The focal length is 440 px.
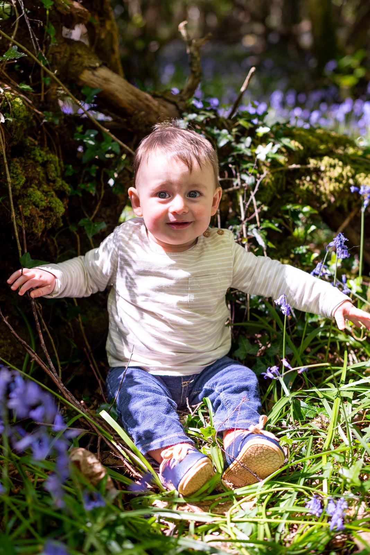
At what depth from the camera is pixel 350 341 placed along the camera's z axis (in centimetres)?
266

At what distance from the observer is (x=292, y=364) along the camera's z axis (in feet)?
8.12

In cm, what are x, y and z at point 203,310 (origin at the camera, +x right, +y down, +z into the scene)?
(10, 18, 237)

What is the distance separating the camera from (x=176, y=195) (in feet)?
7.06

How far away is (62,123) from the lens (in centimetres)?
281

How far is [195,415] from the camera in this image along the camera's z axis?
2.32 m

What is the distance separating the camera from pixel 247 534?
1603mm

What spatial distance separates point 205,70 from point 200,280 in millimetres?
10862

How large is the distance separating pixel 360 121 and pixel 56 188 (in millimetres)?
4424

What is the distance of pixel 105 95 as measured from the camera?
2953 millimetres

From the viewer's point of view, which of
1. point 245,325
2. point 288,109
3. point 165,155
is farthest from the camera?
point 288,109

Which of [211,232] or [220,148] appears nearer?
[211,232]

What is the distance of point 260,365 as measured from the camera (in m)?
2.52

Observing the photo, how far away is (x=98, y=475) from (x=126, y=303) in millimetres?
1020

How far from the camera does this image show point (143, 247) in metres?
2.40

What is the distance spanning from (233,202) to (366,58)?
29.6 feet

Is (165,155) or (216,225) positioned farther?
(216,225)

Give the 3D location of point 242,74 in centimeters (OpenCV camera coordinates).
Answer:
(144, -508, 1100)

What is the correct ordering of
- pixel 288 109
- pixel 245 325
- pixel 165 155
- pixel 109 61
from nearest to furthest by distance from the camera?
pixel 165 155 < pixel 245 325 < pixel 109 61 < pixel 288 109

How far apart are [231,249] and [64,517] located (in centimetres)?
156

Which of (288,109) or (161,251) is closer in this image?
(161,251)

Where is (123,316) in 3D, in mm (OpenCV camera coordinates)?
(-339, 215, 2424)

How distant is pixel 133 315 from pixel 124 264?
0.93 ft
